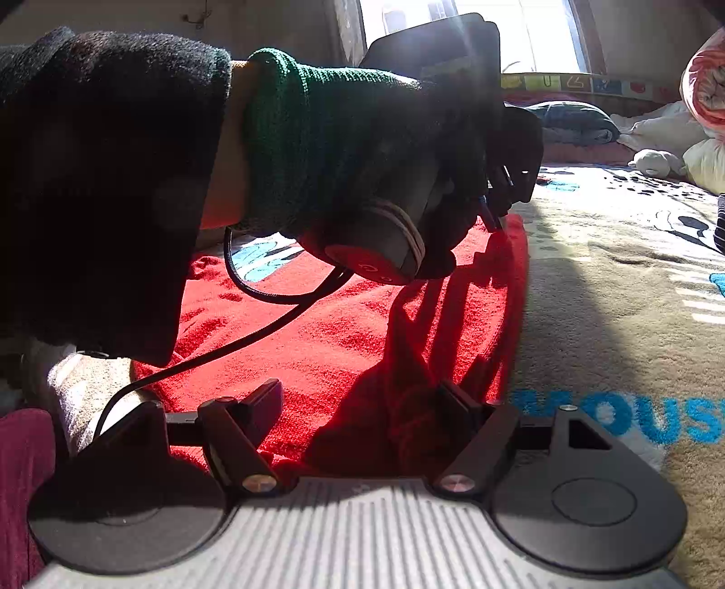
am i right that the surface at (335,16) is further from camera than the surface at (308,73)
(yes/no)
Yes.
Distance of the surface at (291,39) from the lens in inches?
65.2 inches.
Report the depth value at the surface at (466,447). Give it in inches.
2.8 inches.
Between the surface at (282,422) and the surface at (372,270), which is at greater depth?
The surface at (282,422).
